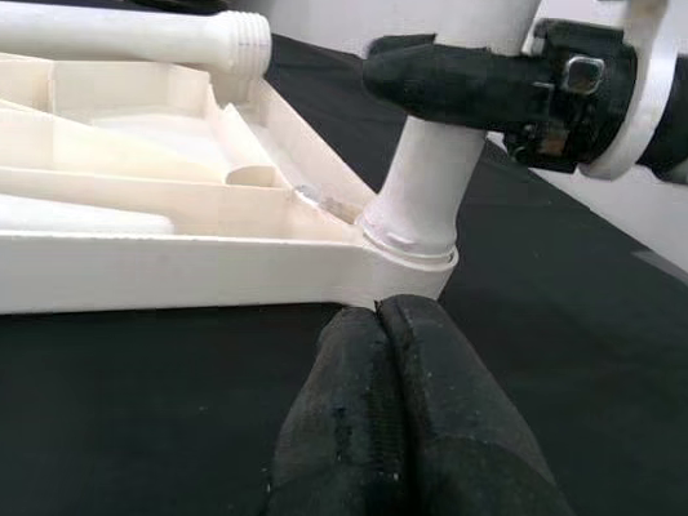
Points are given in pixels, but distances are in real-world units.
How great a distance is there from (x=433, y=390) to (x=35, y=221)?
188 mm

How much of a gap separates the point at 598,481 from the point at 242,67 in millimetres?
379

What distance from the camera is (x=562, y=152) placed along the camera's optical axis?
0.691 feet

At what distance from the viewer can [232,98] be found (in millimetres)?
442

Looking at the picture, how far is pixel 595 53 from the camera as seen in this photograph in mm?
193

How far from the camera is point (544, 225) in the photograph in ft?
1.48

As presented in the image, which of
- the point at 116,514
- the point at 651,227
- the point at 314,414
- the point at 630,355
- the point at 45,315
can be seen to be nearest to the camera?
the point at 314,414

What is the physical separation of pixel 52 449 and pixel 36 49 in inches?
12.35

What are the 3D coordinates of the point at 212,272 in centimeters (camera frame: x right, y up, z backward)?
(-5.4, -0.6, -21.8)

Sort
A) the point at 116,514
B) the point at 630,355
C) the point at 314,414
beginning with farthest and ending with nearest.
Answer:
the point at 630,355, the point at 116,514, the point at 314,414

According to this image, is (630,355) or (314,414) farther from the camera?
(630,355)

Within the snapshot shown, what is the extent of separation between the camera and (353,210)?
265 millimetres

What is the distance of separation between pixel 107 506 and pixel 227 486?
0.113 feet

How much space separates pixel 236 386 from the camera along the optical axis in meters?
0.20

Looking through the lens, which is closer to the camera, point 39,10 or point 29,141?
point 29,141

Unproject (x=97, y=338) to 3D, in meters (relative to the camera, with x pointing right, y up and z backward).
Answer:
(-0.095, -0.031, -0.202)

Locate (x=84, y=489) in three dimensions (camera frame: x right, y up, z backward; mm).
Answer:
(-75, -67, -152)

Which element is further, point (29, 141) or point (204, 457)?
point (29, 141)

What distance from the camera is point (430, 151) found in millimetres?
224

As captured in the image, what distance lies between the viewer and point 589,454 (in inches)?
8.68

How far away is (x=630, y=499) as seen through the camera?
20.5 centimetres

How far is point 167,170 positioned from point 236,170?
0.107 ft

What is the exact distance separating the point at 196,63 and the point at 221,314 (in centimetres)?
26.2
